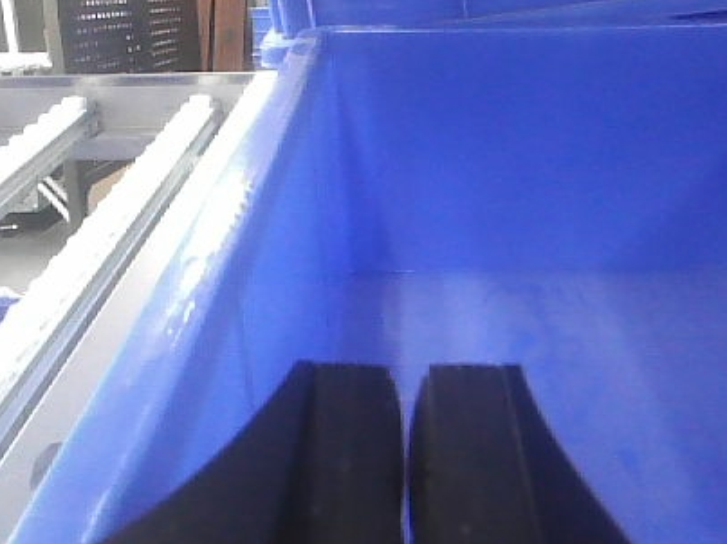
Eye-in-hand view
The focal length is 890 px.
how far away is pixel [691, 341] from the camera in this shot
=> 0.524 metres
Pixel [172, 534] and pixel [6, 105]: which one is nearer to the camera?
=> pixel [172, 534]
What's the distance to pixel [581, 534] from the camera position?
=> 0.083 metres
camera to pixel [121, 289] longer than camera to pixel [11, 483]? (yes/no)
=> yes
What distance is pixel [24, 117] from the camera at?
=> 1.057 metres
